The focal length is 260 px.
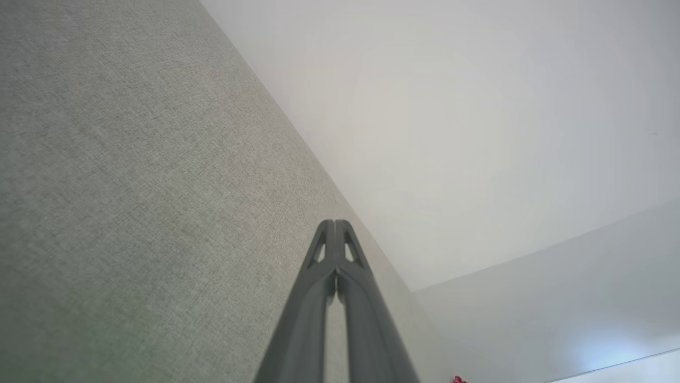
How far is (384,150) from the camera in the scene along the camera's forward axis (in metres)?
0.611

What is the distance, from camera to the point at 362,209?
2.315 ft

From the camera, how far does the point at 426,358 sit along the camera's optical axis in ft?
1.494

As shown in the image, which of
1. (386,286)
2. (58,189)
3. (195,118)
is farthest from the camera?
(386,286)

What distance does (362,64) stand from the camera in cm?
51.9

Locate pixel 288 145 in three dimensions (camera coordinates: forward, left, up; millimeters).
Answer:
(372, 72, 51)

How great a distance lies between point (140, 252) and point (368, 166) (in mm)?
529

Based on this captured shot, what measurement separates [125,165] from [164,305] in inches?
3.60

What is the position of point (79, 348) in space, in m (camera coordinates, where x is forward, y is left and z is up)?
(0.113, 0.121, -0.078)

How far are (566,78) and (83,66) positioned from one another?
2.194 feet

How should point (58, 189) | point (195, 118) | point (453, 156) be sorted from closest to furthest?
point (58, 189)
point (195, 118)
point (453, 156)

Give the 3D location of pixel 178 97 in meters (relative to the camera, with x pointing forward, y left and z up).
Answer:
(0.231, 0.144, 0.075)

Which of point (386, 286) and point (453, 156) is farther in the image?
point (453, 156)

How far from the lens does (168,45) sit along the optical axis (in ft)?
0.833

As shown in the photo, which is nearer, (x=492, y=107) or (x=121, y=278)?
(x=121, y=278)

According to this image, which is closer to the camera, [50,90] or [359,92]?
[50,90]

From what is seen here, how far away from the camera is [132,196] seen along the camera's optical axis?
15.9 cm

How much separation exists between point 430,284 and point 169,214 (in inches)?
33.36

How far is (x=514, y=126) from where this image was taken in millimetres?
532

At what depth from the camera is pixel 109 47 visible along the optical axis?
0.636 ft

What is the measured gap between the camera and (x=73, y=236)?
0.418 feet

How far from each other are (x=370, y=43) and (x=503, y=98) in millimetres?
281

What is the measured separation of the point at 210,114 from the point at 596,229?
93.3 centimetres
